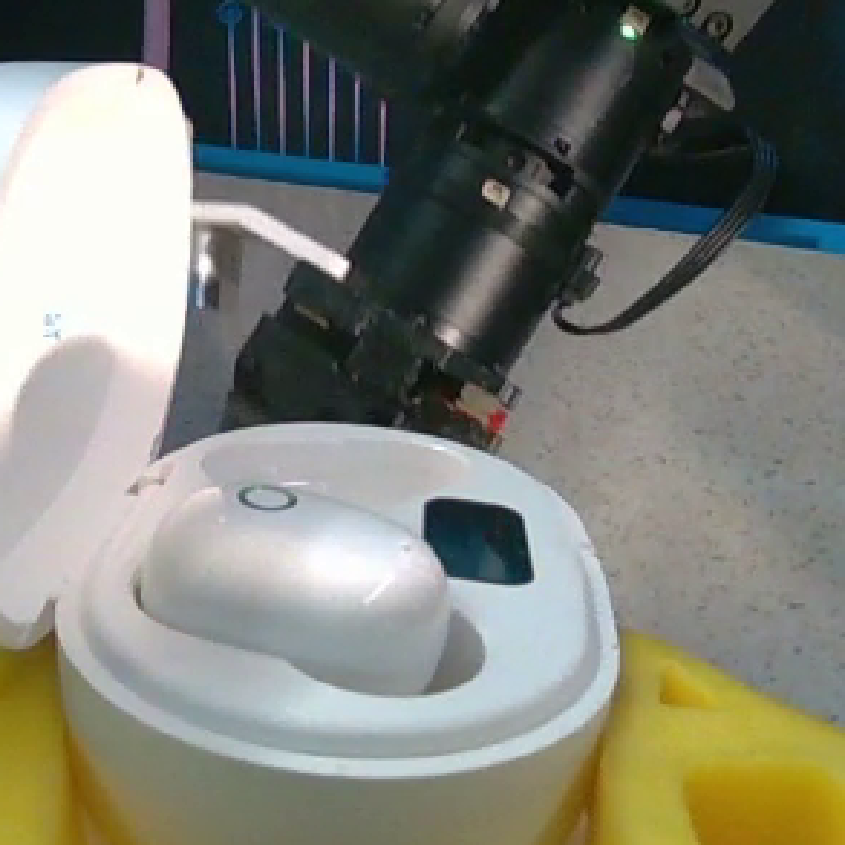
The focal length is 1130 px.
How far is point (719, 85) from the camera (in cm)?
30.2
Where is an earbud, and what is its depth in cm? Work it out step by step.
Pixel: (298, 575)
Edges: (157, 529), (446, 630)
Size in pixels = √((446 - 157)² + (630 - 529)²) = 306 px
Real size ≈ 2.1 cm
Depth = focal length · real size / size in pixels = 1130 · 2.1 / 306 = 7.8 cm
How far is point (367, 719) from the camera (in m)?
0.066
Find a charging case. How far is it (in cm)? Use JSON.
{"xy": [304, 811], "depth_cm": 6.5}
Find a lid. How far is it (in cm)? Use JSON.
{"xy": [53, 385], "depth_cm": 9.9}
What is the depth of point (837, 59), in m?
0.641
